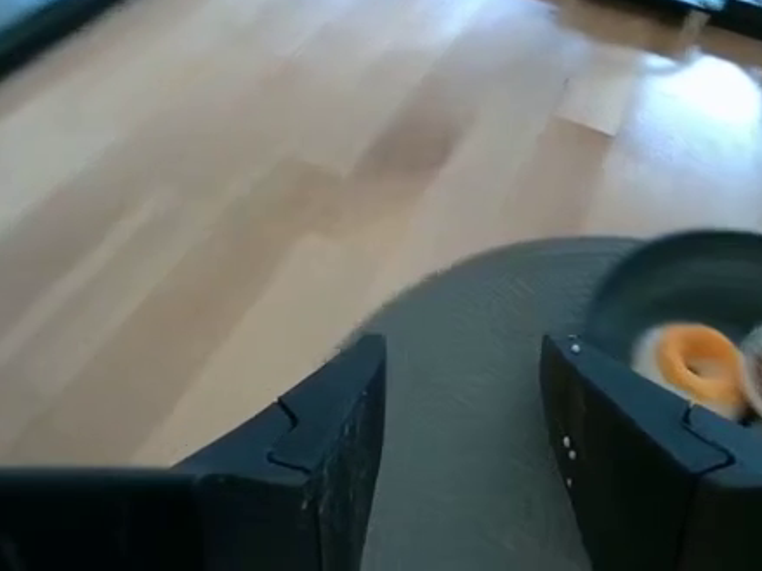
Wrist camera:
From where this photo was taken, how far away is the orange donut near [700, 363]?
25.3 centimetres.
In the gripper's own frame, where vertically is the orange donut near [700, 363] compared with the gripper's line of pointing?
Down by 7.3 centimetres.
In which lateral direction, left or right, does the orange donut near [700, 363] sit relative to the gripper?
Right.
